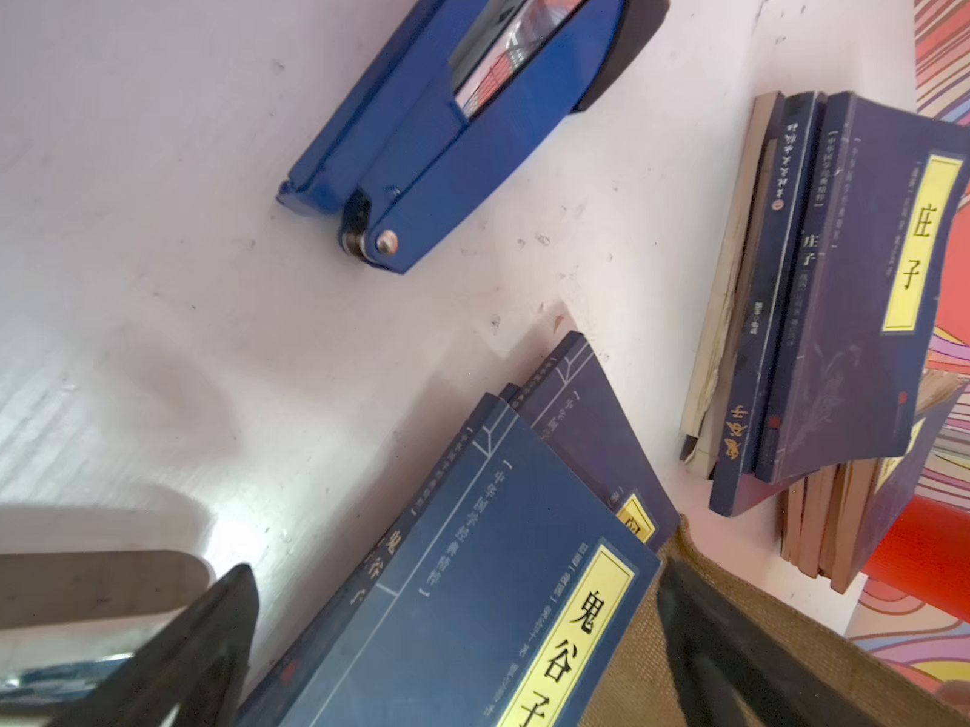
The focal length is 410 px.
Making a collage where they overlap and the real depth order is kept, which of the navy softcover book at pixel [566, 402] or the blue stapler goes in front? the blue stapler
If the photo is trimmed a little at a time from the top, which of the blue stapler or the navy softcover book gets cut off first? the blue stapler
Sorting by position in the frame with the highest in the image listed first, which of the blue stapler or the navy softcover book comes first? the blue stapler
